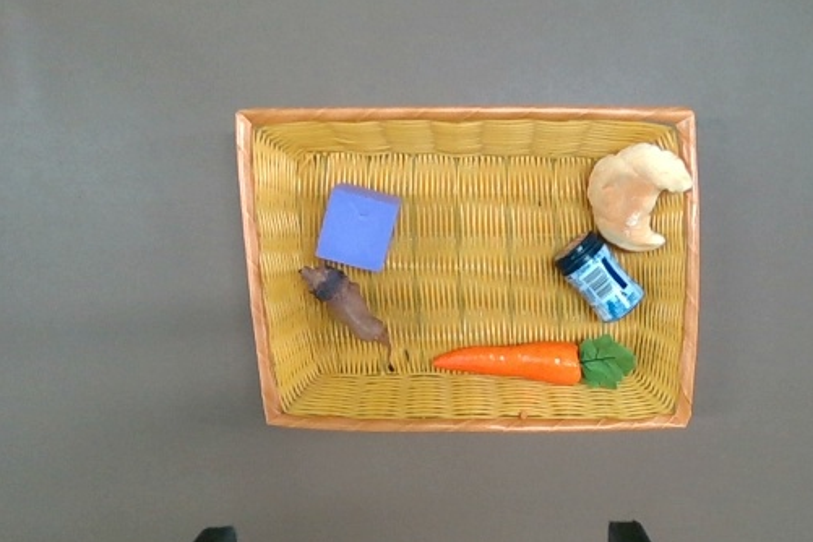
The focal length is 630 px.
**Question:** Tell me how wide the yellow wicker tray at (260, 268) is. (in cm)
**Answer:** 39.4

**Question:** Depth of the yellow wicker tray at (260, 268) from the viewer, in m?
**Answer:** 0.549

